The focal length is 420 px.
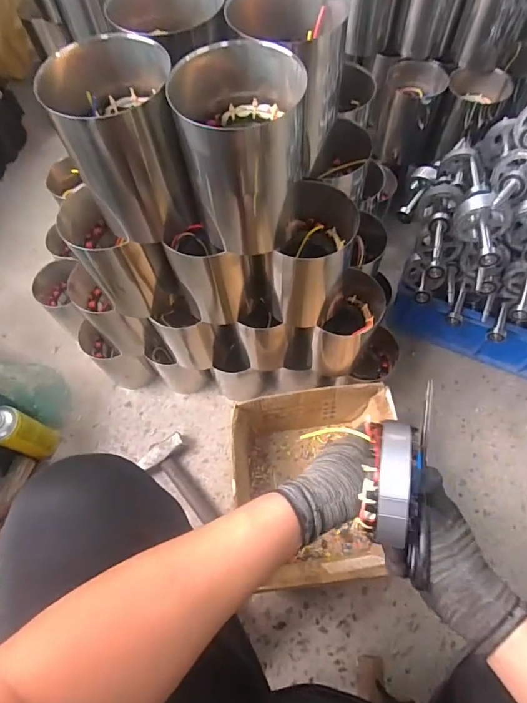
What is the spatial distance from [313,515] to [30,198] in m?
1.15

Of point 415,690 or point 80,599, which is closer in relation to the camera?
point 80,599

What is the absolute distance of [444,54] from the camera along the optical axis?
2.864ft

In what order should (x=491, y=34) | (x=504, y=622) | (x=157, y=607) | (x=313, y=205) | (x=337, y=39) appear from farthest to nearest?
(x=491, y=34) → (x=313, y=205) → (x=337, y=39) → (x=504, y=622) → (x=157, y=607)

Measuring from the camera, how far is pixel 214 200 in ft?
1.47

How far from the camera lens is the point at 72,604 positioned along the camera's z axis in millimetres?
299

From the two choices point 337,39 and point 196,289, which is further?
point 196,289

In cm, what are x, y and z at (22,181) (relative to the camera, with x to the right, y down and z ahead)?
(-66.6, -46.9, 117.3)

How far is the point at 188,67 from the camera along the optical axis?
0.37m

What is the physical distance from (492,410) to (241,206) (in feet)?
2.31

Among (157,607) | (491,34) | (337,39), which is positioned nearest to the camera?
(157,607)

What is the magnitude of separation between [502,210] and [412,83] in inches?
17.41

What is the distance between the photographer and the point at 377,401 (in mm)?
765

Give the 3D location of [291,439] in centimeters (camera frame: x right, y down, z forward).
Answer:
(5.6, 17.3, 83.6)

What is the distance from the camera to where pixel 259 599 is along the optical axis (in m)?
0.75

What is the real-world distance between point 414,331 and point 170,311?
1.825 feet

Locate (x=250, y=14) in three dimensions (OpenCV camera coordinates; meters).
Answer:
(-0.014, -0.347, 0.437)

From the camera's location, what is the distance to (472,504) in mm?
800

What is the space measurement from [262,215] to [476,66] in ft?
2.38

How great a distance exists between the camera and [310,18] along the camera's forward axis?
45.9cm

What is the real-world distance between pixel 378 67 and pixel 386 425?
34.08 inches

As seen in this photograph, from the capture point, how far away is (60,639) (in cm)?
27.4
